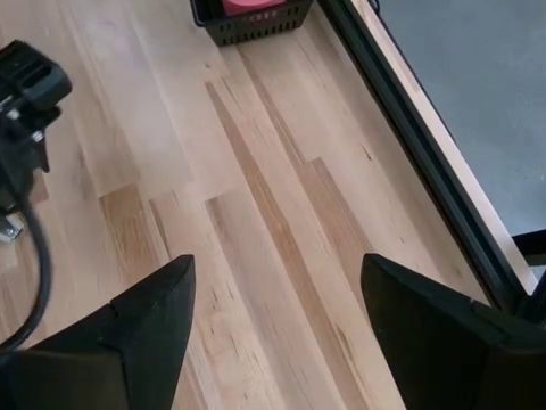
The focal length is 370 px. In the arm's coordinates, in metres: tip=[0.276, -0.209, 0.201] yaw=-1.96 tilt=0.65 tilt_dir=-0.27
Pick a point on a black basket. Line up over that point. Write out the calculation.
Black basket: pixel (276, 18)
Spot straight below the gripper: (282, 297)
Error right in the picture ≈ 0.001 m
Error up in the picture ≈ 0.248 m
Picture right, in the arm's axes = (cos(yaw), sin(yaw)) = (cos(-1.96), sin(-1.96)) = (-0.379, -0.925)
Picture up, in the arm's axes = (-sin(yaw), cos(yaw)) = (0.925, -0.379)
Move = error right × picture right + error up × picture up = 0.001 × (-0.379, -0.925) + 0.248 × (0.925, -0.379) = (0.229, -0.095) m
Target = tip + move = (0.276, -0.209) + (0.229, -0.095) = (0.505, -0.304) m
Distance to move = √(0.229² + (-0.095)²) = 0.248 m
Lined up before moving (within 0.02 m)? 0.248 ≥ 0.02, so no
